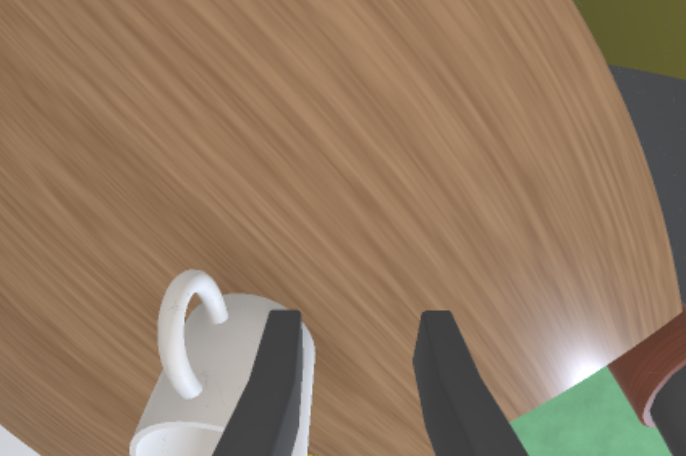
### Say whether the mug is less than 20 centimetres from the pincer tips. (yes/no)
Yes.

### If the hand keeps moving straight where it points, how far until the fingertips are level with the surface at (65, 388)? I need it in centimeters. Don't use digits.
Eight centimetres.

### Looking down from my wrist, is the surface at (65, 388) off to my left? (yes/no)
Yes.

